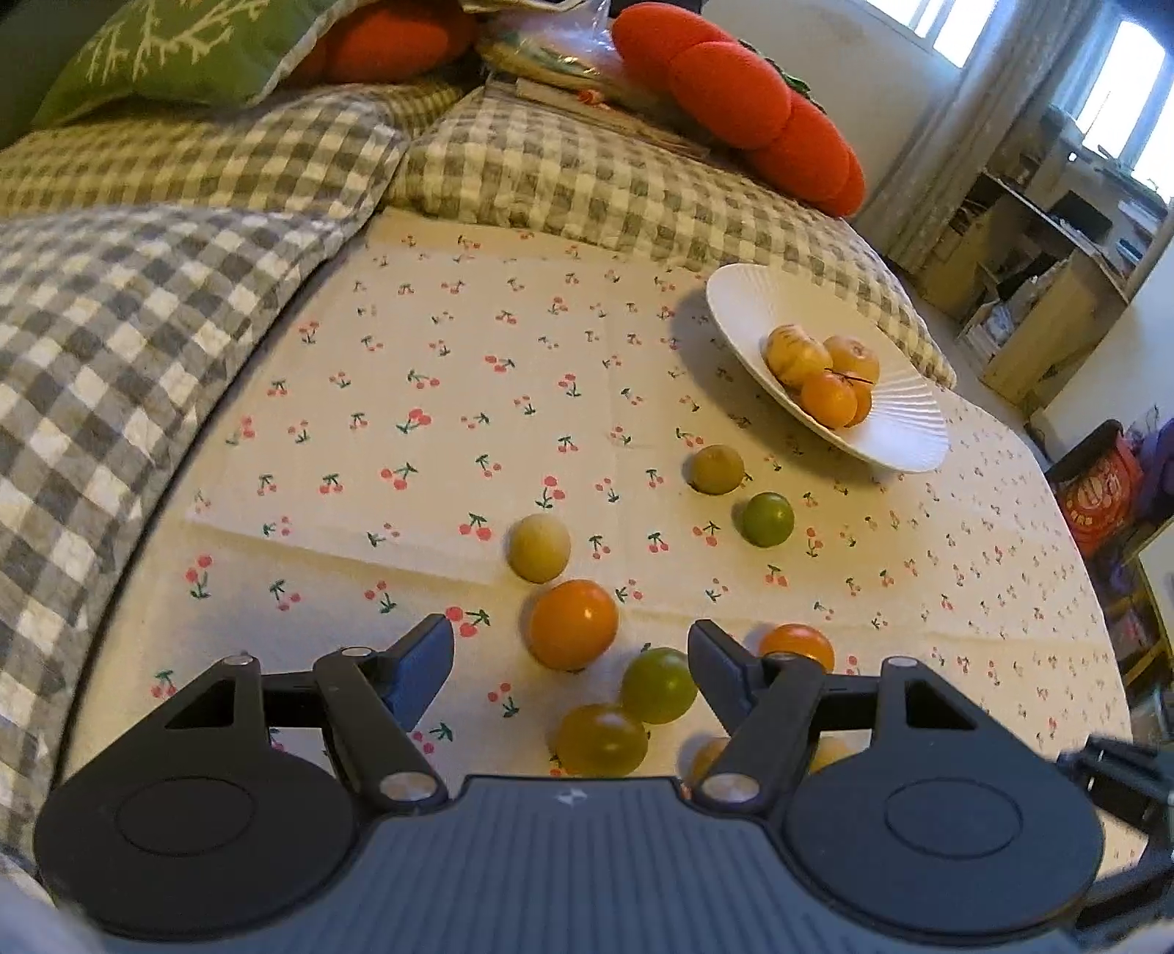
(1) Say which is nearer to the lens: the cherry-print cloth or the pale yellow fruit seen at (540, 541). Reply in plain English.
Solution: The pale yellow fruit is in front.
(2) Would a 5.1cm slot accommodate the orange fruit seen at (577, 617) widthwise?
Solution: yes
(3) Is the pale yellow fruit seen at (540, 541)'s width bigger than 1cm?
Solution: yes
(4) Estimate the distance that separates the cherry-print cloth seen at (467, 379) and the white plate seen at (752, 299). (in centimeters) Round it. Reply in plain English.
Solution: About 23cm, straight-line.
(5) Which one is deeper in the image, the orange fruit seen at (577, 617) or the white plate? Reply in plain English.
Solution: That would be the white plate.
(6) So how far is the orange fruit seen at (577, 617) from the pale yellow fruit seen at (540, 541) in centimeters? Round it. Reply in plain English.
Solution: Estimated: 4cm.
